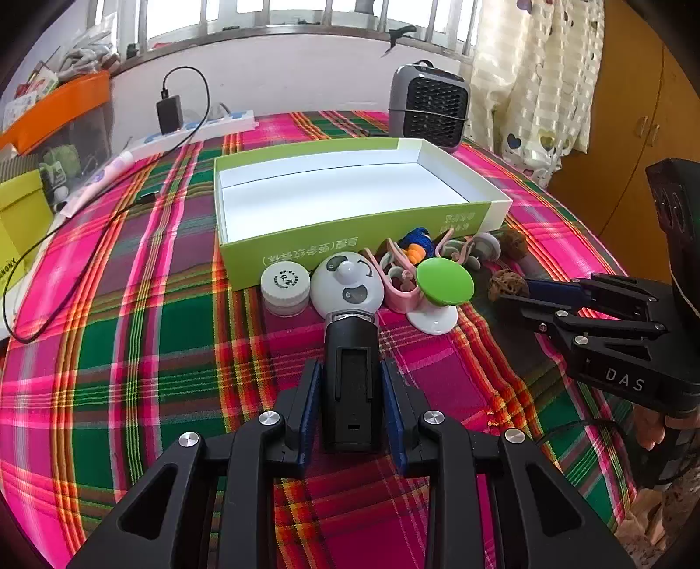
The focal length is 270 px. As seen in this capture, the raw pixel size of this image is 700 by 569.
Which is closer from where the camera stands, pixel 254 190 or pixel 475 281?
pixel 475 281

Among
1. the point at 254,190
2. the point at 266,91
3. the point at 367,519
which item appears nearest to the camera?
the point at 367,519

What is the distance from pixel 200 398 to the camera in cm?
11.2

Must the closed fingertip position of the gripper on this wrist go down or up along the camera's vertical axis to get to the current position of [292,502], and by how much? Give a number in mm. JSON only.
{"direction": "down", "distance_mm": 52}

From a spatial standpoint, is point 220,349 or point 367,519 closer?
point 367,519

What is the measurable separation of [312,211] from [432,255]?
0.342 feet

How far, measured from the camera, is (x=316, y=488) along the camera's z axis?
3.67 inches

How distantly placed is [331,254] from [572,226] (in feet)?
1.174

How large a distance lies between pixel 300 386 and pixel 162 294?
0.124 meters

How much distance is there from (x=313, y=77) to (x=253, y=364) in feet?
2.094

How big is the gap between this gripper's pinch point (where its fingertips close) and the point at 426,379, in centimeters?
4.1

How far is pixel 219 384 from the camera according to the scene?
119mm

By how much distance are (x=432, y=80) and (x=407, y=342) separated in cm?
33.7

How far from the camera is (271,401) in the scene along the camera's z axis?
0.117m

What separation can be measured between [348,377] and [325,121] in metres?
0.486

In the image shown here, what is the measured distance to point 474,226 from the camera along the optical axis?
20.6 centimetres

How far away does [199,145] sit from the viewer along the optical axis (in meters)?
0.328

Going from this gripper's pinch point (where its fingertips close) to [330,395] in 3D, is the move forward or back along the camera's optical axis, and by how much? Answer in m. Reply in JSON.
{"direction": "back", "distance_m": 0.026}

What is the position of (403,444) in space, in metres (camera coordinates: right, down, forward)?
(0.016, 0.043, 0.070)

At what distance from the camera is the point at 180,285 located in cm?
15.4

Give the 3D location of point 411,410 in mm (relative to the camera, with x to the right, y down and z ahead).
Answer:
(21, 37, 82)

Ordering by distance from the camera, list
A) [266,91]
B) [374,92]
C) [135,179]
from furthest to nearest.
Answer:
[374,92] > [266,91] > [135,179]

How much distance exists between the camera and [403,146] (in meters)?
0.280

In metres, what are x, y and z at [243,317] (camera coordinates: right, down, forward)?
(-0.061, 0.011, 0.145)

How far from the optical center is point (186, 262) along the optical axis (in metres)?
0.167

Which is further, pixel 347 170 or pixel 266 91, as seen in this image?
pixel 266 91

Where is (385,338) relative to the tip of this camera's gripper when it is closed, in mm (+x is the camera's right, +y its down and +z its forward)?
(20, -12, 15)
